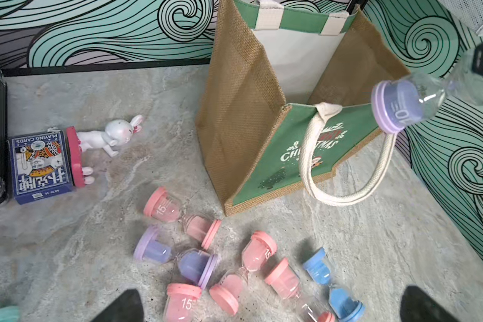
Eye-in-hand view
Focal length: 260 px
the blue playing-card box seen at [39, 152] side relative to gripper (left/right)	left
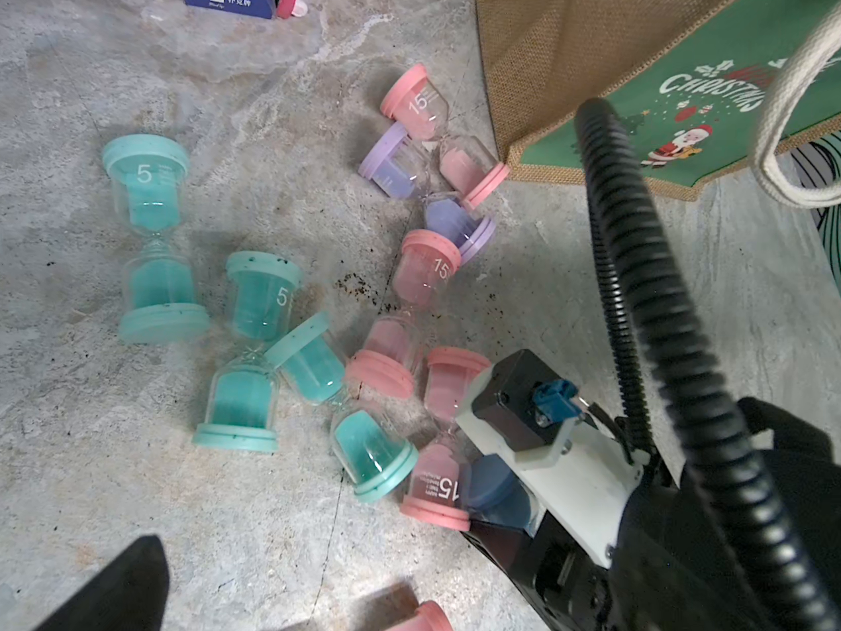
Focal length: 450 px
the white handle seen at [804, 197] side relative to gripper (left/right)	right
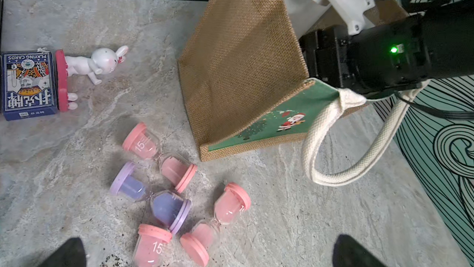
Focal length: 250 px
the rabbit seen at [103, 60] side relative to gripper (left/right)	left
